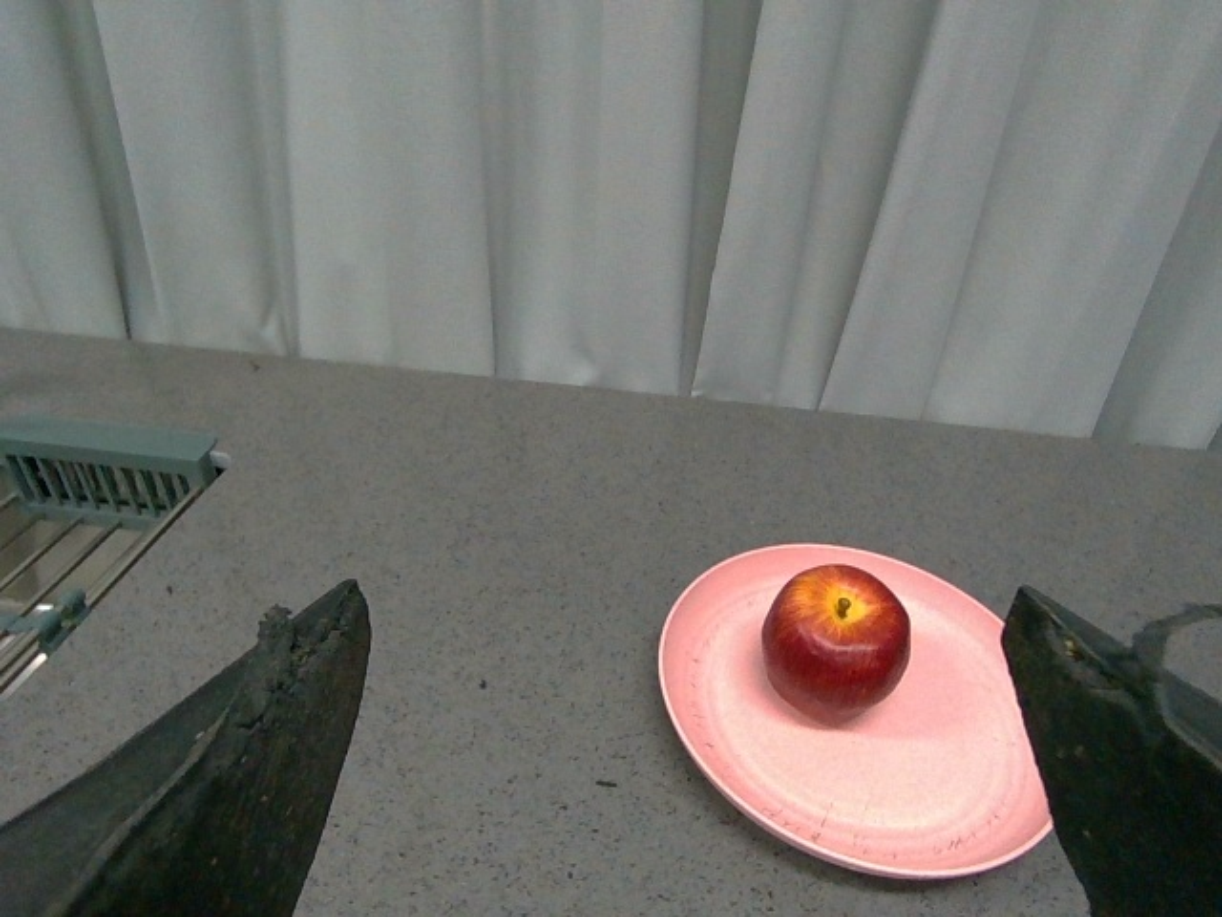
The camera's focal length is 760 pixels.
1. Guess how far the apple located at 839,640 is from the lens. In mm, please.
roughly 394 mm
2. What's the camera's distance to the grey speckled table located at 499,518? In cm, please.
roughly 58.0 cm
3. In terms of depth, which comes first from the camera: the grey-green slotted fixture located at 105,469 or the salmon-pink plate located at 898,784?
the salmon-pink plate
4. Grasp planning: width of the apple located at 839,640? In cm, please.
roughly 7.4 cm
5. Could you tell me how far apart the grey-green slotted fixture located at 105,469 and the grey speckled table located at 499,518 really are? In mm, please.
roughly 355 mm
